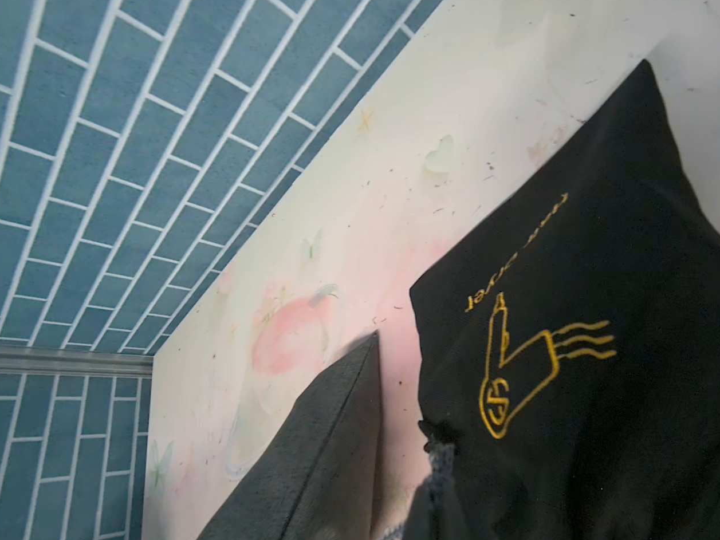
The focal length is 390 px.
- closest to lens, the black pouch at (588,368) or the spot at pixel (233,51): The black pouch at (588,368)
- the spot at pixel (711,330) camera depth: 4.6 in
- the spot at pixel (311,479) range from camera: 10.1 in
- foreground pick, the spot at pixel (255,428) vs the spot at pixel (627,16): The spot at pixel (627,16)
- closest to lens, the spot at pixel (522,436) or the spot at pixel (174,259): The spot at pixel (522,436)
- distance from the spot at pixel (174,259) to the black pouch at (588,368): 25.4 in
